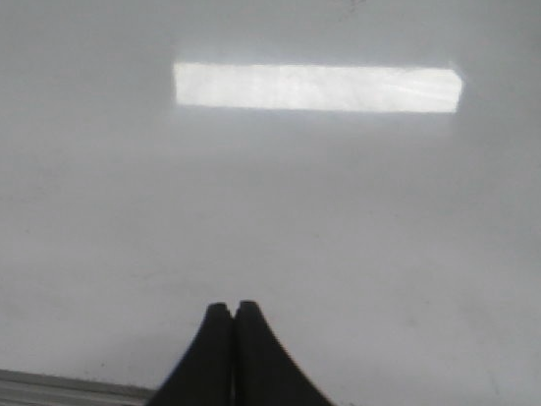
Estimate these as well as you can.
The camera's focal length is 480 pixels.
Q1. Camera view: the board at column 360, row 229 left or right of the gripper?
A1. right

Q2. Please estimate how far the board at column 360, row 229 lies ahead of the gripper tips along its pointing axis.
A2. 5.1 cm

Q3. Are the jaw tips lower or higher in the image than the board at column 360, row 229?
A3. lower

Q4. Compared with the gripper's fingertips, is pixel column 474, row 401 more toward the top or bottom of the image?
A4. bottom

